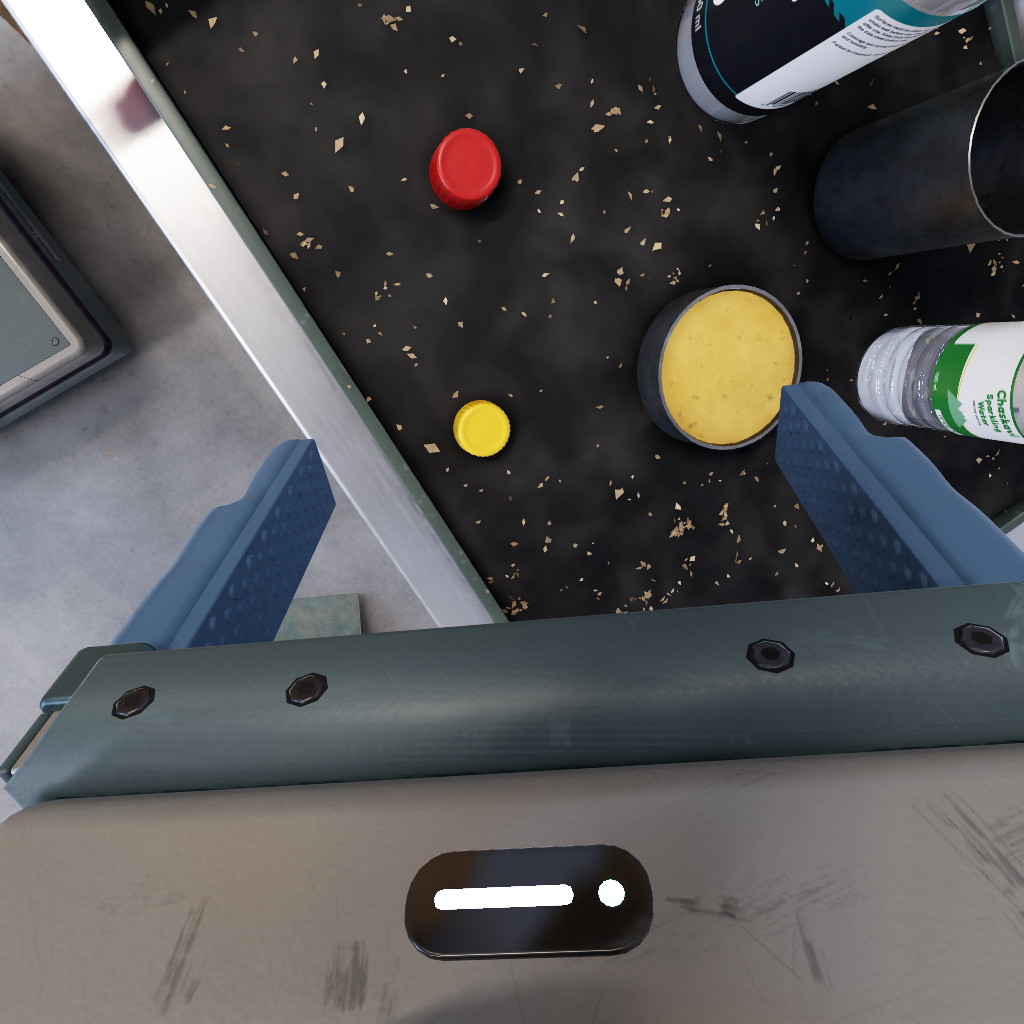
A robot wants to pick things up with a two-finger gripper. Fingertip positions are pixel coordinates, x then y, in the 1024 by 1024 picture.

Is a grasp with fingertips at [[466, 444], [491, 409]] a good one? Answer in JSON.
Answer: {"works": false, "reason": "too_narrow"}

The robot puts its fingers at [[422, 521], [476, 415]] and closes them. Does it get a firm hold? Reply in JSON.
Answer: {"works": false, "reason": "finger_hits_object"}

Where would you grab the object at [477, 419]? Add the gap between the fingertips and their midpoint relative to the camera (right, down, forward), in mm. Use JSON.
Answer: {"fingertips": [[456, 466], [501, 387]], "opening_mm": 52, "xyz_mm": [-19, -49, 382]}

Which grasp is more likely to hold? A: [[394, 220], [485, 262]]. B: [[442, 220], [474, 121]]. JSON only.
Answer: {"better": "B", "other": "misses"}

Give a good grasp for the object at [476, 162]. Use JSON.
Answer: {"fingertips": [[419, 132], [502, 212]]}

